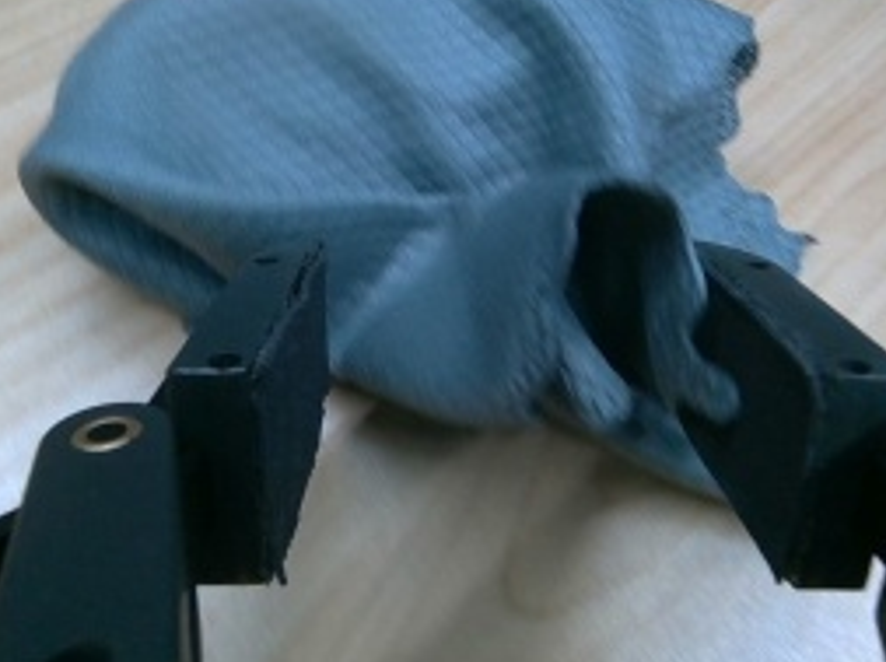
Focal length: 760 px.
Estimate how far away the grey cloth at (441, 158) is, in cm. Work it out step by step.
Physical size ≈ 8.3 cm
Edge pixels: (104, 28), (692, 255)
Size in the image = √((692 - 104)² + (255 - 28)²) = 630 px
Distance = focal length × physical size / size in the image = 760 × 8.3 / 630 = 10.0 cm
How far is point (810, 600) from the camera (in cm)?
11.0
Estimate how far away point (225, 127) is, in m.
0.10
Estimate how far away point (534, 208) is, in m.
0.09
